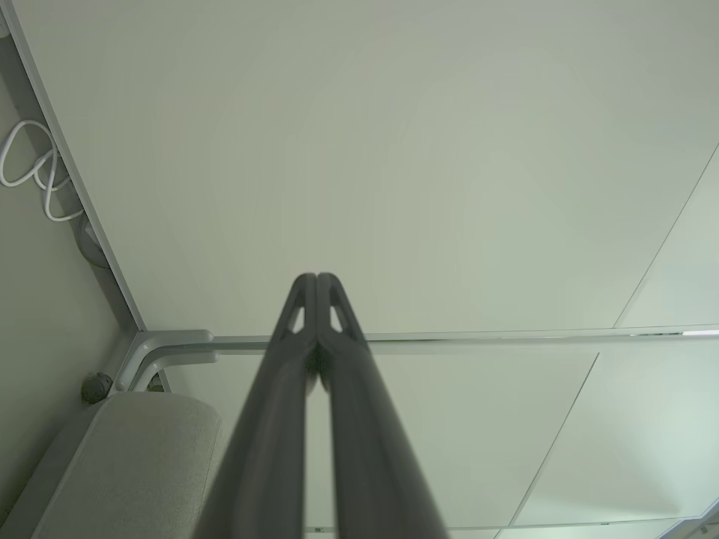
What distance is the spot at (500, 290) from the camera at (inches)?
33.9 inches
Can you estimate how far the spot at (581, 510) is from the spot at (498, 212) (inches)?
59.5 inches
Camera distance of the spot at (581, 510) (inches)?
61.2 inches
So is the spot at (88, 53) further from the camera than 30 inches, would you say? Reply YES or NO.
NO
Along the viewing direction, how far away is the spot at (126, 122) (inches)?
22.8 inches
